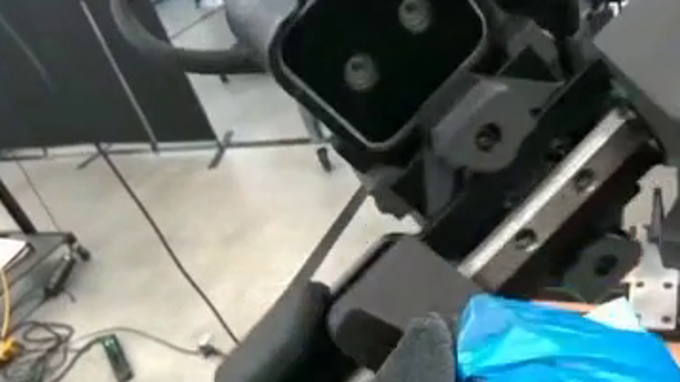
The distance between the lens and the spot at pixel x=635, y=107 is 14 centimetres.
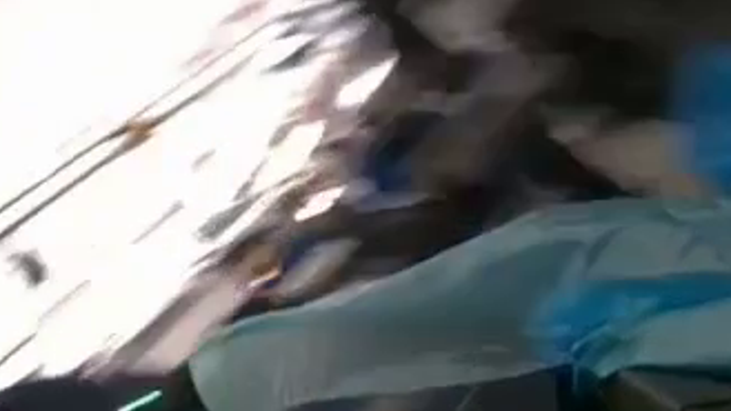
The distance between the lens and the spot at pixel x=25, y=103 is 322 centimetres.
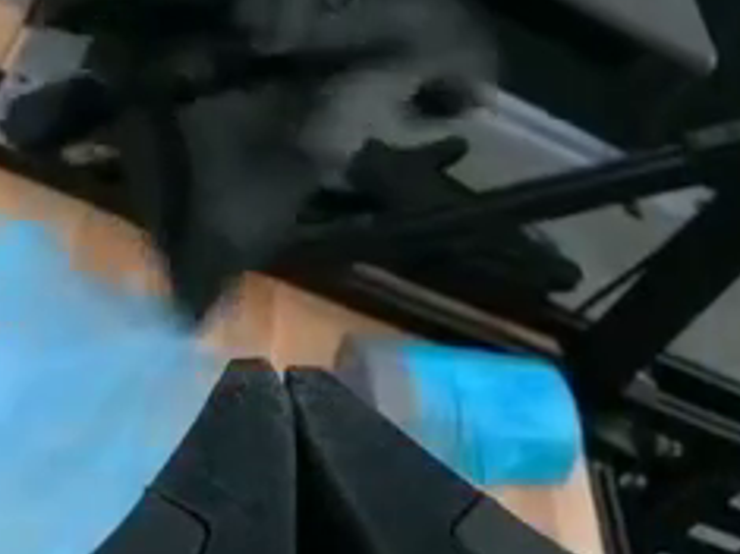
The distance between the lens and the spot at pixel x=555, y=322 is 75 centimetres.
